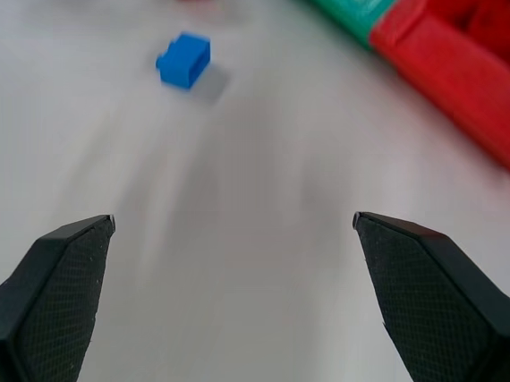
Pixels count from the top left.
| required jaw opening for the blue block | 0.9 inches |
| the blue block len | 1.4 inches |
